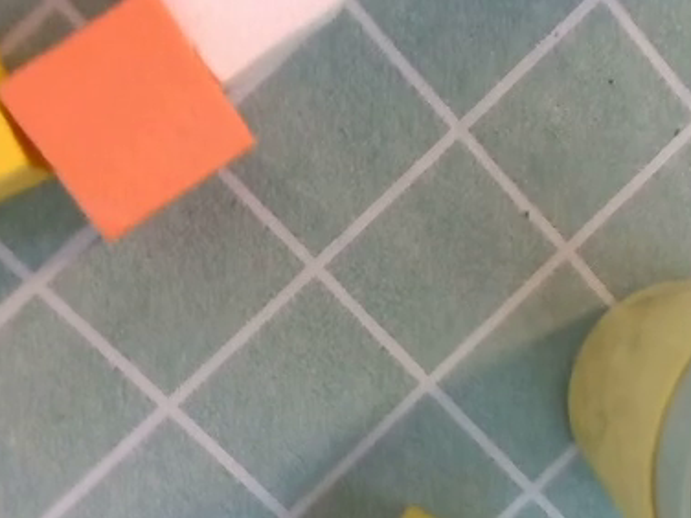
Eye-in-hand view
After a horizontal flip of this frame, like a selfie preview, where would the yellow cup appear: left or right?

left

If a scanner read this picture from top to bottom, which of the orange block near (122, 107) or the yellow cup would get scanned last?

the yellow cup

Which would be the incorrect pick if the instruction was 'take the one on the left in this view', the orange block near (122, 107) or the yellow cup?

the yellow cup

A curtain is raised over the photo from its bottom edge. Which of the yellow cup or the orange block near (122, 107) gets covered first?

the yellow cup

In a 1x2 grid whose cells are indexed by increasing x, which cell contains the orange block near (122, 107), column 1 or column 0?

column 0

